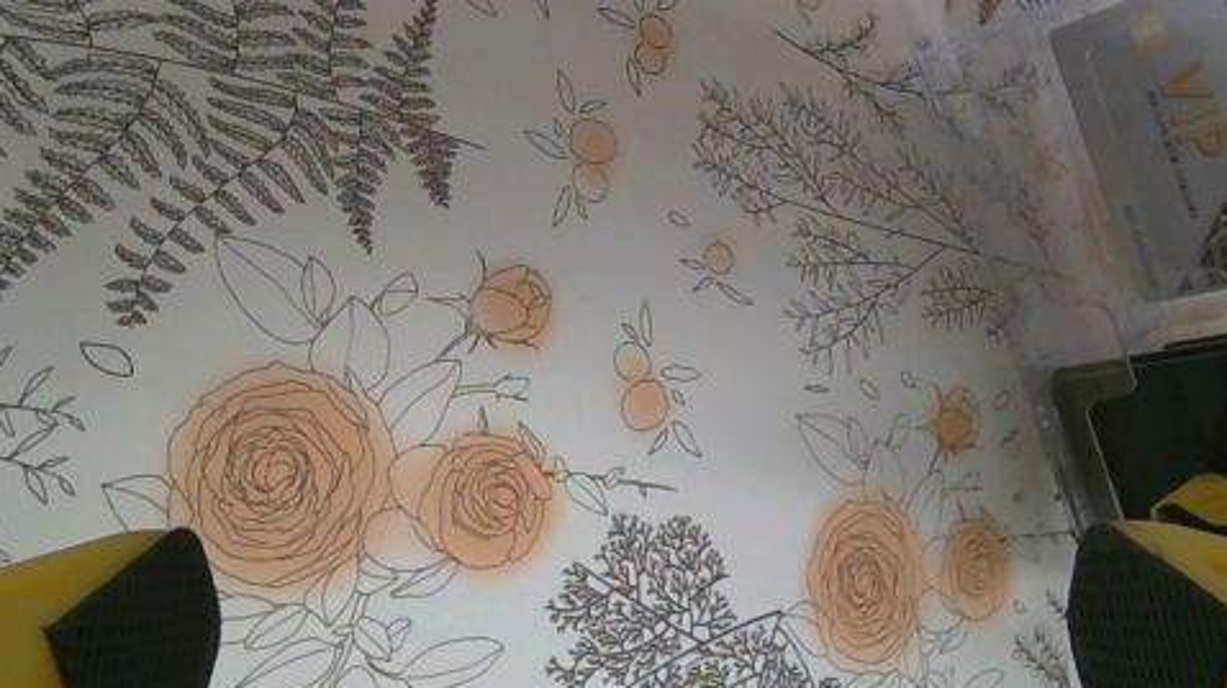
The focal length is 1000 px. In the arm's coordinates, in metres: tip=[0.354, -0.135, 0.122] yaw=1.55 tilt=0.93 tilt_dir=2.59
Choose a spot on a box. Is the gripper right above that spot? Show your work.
Box: pixel (1002, 80)
Spot straight below the gripper: (306, 554)
Error right in the picture ≈ 0.214 m
Error up in the picture ≈ 0.142 m
Picture right, in the arm's axes = (cos(yaw), sin(yaw)) = (cos(1.55), sin(1.55)) = (0.021, 1.000)
Picture up, in the arm's axes = (-sin(yaw), cos(yaw)) = (-1.000, 0.021)
Move = error right * picture right + error up * picture up = 0.214 * (0.021, 1.000) + 0.142 * (-1.000, 0.021) = (-0.138, 0.217) m
Target = tip + move = (0.354, -0.135) + (-0.138, 0.217) = (0.216, 0.082) m
Distance to move = sqrt((-0.138)^2 + 0.217^2) = 0.257 m
Lined up (within 0.02 m)? 0.257 >= 0.02, so no
